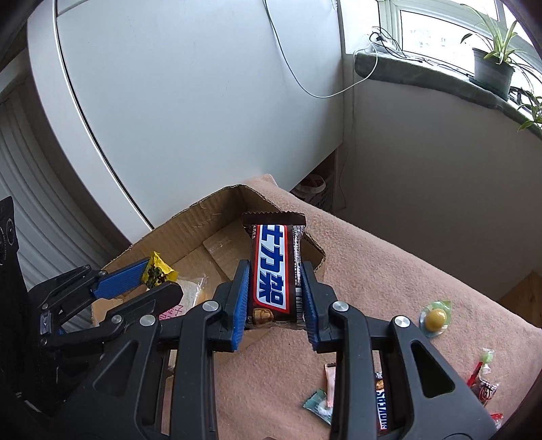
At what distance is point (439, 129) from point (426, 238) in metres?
0.410

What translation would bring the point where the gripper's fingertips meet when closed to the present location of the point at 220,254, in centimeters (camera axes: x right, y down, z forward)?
(-7.1, 1.7, 14.0)

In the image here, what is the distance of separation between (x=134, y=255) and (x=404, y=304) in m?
0.340

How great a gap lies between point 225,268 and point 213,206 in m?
0.085

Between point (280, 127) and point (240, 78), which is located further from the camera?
point (280, 127)

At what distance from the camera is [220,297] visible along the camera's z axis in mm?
87

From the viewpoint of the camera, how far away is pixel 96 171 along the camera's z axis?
0.582 ft

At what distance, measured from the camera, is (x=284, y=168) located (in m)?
0.486

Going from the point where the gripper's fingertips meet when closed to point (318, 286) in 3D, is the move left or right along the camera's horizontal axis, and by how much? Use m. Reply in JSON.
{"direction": "right", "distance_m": 0.021}

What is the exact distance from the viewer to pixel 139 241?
0.229 meters

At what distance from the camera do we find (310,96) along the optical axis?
43.9cm

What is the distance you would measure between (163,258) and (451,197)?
74.6cm

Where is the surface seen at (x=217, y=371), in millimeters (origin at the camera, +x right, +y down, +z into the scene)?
(-58, 167, 169)

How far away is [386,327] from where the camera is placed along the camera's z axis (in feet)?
0.220

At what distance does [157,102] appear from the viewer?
0.687 feet

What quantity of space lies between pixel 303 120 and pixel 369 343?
19.13 inches

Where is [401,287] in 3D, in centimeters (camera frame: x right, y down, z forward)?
(15.2, 8.7, 20.2)

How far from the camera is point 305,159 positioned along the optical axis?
0.542 meters

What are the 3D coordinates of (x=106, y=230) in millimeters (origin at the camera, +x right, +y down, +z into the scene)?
(-335, 34, 322)

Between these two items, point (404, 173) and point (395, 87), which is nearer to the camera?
point (395, 87)

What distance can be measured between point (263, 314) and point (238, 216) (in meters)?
0.224

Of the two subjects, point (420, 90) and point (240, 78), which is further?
point (420, 90)

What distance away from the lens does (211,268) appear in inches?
10.19

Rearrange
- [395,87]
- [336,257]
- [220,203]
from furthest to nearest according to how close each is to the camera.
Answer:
[395,87], [220,203], [336,257]

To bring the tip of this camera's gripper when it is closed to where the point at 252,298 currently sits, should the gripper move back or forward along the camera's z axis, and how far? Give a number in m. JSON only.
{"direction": "back", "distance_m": 0.033}

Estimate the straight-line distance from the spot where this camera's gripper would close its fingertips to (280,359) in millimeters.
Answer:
121

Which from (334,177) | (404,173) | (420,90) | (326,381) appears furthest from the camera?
(334,177)
